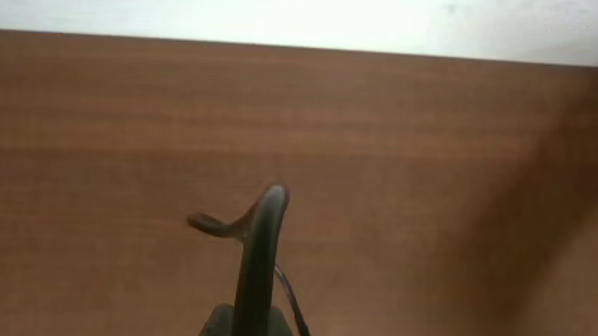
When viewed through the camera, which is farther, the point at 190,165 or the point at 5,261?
the point at 190,165

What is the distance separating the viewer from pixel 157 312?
48.8 cm

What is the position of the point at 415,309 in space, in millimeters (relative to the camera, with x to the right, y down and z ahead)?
(128, 158, 556)

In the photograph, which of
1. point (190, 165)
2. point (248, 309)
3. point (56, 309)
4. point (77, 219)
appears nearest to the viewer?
point (248, 309)

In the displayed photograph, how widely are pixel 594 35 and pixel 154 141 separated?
584 millimetres

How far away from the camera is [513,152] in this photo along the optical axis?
0.663 metres

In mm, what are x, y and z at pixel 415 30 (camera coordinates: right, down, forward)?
(145, -173, 627)

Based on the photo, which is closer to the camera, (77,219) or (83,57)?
(77,219)

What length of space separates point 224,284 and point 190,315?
0.048 m

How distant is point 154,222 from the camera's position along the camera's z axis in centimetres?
51.8

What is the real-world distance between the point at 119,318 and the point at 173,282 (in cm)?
6.3

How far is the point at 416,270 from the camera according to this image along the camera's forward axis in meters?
0.572

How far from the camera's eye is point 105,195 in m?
0.515

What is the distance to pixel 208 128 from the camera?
0.570 m

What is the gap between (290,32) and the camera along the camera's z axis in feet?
1.994

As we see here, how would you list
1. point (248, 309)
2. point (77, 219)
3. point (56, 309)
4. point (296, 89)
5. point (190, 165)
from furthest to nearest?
point (296, 89) → point (190, 165) → point (77, 219) → point (56, 309) → point (248, 309)

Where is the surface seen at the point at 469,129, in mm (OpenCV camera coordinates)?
(222, -50, 660)

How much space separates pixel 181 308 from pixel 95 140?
21.0 centimetres

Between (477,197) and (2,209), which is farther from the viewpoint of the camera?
(477,197)

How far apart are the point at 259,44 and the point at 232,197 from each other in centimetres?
21.0

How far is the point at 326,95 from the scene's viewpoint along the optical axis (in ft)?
2.051

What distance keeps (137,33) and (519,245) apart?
0.534 m

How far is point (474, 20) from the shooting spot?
616 millimetres
